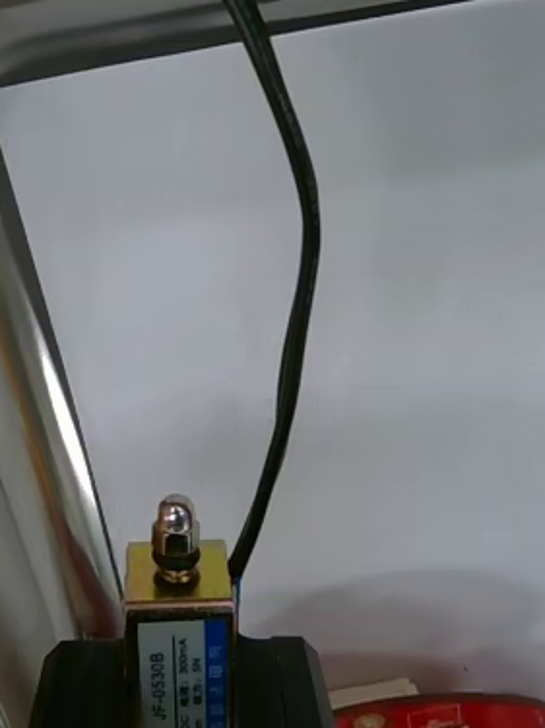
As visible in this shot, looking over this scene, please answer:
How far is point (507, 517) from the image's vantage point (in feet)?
0.485

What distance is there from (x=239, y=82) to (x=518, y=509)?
3.64 inches

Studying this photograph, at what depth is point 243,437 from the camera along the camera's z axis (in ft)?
0.434

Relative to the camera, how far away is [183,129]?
0.351ft

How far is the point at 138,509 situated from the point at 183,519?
0.129 ft

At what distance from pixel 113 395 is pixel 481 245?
6.4cm

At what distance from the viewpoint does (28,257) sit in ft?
0.367

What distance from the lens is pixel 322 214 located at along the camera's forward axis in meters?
0.116

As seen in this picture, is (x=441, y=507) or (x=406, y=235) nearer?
(x=406, y=235)

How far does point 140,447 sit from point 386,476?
0.044 m

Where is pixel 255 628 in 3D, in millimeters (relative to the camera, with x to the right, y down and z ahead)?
(-4, 51, 152)

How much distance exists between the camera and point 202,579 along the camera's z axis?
0.100 metres

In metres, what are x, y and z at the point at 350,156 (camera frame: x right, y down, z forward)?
(0.011, -0.031, 0.113)

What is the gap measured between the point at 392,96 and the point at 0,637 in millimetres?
104

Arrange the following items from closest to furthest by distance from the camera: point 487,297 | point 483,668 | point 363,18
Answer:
1. point 363,18
2. point 487,297
3. point 483,668

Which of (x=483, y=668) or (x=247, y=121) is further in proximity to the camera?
(x=483, y=668)

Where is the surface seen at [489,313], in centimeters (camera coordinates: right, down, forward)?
(3.5, -0.8, 12.8)

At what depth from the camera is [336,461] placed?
0.137 meters

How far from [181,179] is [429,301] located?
0.147ft

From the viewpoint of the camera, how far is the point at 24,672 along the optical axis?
128mm

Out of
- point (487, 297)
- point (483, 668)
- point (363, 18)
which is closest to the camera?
point (363, 18)

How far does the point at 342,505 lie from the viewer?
142 mm

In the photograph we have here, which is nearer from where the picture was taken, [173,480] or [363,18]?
[363,18]
